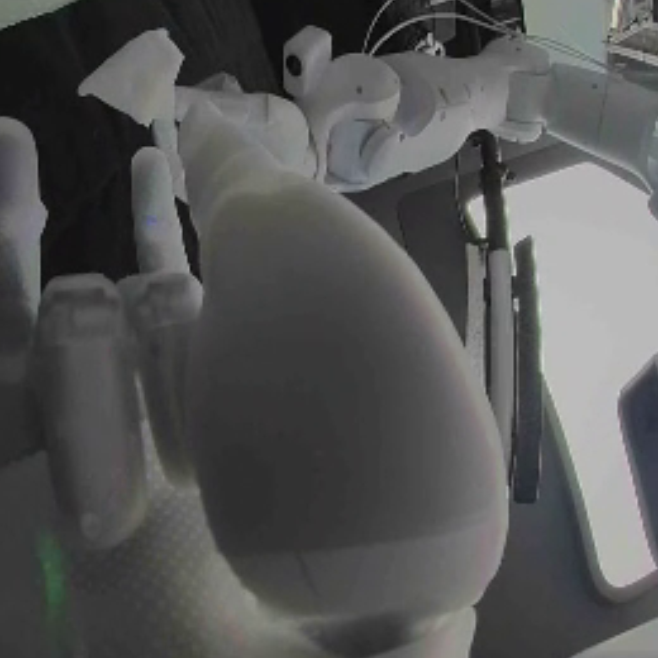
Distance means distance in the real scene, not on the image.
Q: Please estimate how far the spot at pixel <499, 358> lies from the spot at pixel <517, 464>.
A: 143 millimetres.
Q: Say the depth of the spot at pixel <517, 464>.
A: 526 millimetres.
Q: Please verify whether the lens is less than 1000 millimetres from the spot at pixel <499, 358>.
A: Yes.
Q: Could you estimate how far the spot at pixel <502, 294> is from the camera?
A: 599 millimetres.
Q: Could you tell me how far apart the spot at pixel <499, 297> and the spot at pixel <535, 347> really are?
A: 97 millimetres.
Q: Next, the distance between the spot at pixel <502, 294> and the spot at pixel <520, 421>.
A: 177 millimetres.
